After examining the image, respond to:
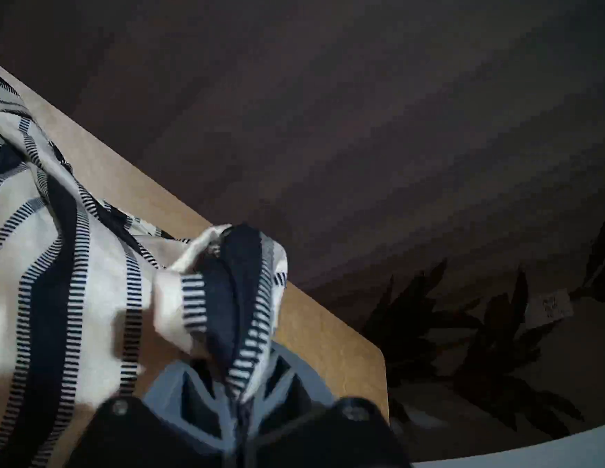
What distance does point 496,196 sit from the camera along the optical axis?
0.924m

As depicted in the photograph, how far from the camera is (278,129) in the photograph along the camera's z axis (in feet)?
2.658

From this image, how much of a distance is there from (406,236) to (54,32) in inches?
42.08

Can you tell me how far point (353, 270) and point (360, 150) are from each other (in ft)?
1.516

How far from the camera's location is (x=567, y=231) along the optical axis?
3.258ft

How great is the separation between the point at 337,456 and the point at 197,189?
0.955 metres

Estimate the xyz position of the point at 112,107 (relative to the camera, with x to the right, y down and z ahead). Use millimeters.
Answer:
(-471, -326, 773)

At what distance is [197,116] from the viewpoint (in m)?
0.789

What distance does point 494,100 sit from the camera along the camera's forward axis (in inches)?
29.09

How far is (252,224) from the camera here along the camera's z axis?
3.409 ft

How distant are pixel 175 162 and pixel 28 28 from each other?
0.486m

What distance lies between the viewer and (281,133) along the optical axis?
81.5cm

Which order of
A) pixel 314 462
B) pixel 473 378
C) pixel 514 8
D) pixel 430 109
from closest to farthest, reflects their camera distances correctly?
pixel 314 462
pixel 514 8
pixel 430 109
pixel 473 378

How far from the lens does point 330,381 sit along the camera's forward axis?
15.51 inches

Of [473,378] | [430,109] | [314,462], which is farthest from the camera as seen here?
[473,378]

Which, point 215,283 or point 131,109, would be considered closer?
point 215,283

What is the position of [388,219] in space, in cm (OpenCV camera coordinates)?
(24.8, -4.2, 99.9)

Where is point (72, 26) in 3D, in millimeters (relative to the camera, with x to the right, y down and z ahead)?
(-494, -470, 626)

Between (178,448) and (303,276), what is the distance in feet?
3.779

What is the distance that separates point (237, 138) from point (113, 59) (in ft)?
1.123

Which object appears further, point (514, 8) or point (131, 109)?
point (131, 109)

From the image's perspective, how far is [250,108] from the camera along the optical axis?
30.49 inches

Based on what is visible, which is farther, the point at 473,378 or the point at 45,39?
the point at 473,378
